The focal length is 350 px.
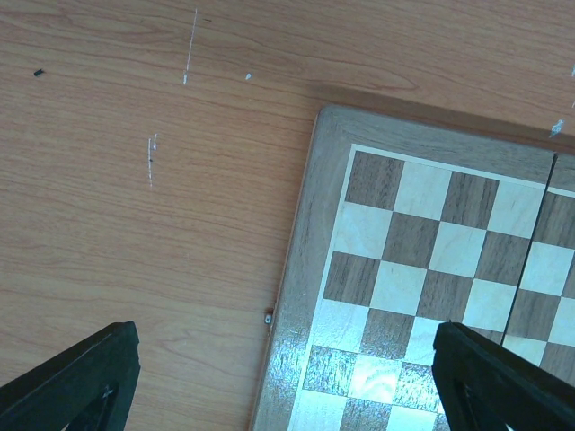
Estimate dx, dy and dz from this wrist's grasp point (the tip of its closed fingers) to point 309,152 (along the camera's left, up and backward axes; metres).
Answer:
(-0.014, 0.073, -0.114)

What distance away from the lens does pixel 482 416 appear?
7.8 cm

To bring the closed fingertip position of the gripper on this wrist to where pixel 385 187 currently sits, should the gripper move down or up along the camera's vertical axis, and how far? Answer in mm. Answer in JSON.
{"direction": "up", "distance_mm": 52}

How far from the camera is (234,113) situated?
22.6 centimetres

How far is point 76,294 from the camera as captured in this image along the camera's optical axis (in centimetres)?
23.8

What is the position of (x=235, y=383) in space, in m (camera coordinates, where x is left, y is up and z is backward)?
(0.034, -0.118, -0.249)

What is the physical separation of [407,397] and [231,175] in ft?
0.602

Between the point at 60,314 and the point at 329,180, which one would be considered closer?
the point at 329,180

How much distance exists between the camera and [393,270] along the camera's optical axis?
215 millimetres

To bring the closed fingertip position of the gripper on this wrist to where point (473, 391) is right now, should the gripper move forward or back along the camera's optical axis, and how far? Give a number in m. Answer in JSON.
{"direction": "back", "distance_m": 0.019}

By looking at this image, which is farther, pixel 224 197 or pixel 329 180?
pixel 224 197

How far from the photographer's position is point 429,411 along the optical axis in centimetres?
22.6

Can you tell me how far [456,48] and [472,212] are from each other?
0.348 feet

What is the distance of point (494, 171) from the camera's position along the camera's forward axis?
0.208 m

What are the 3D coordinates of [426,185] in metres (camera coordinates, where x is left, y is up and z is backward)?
(-0.085, 0.019, -0.209)

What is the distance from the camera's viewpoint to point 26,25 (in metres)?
0.217

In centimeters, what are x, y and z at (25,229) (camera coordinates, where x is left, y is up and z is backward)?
(17.3, -0.8, -23.2)

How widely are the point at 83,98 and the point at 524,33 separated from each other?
0.286 metres

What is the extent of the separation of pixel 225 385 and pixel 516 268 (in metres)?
0.208

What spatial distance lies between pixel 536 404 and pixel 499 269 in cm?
18.2

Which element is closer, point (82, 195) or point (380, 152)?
point (380, 152)

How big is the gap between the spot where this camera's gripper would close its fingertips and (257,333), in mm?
157

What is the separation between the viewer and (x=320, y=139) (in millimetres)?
205

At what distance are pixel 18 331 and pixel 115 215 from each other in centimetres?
10.8

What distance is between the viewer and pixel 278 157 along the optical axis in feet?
0.755
